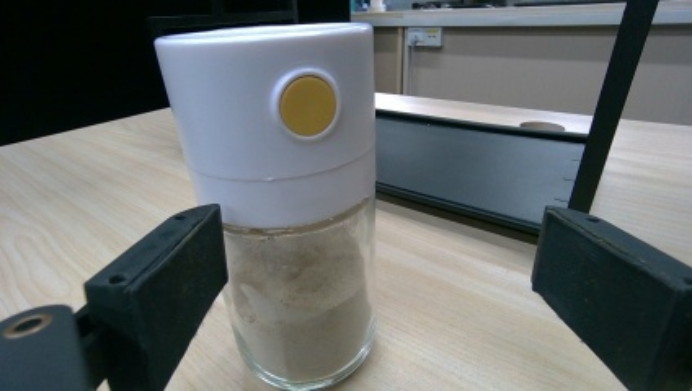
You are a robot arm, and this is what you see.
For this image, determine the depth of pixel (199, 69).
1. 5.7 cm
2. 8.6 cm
2
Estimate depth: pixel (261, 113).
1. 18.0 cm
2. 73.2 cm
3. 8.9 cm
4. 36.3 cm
3
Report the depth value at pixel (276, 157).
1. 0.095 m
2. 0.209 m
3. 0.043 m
1
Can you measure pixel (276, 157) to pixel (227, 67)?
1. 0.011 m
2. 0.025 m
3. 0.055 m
2
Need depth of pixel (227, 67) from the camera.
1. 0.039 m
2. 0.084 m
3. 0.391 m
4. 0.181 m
2
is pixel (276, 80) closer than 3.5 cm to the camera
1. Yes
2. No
2
